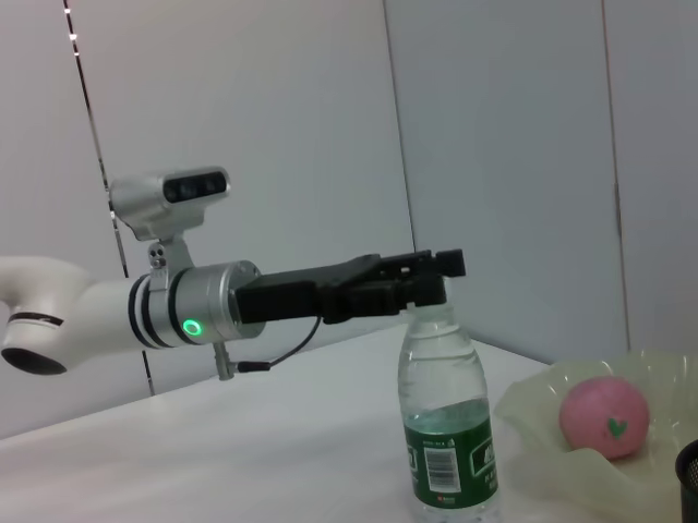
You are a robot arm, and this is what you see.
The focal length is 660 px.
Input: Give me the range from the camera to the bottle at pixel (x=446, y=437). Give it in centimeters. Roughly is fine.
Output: 43 centimeters
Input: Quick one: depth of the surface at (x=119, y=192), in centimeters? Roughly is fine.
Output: 47 centimeters
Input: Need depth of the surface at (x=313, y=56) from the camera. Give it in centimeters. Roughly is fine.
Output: 88 centimeters
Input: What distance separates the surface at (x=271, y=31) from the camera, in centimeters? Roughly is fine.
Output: 85 centimeters
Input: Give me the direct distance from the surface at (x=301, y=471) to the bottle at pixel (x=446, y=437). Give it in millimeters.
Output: 201 millimeters
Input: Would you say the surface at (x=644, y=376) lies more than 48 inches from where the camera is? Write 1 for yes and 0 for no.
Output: 0
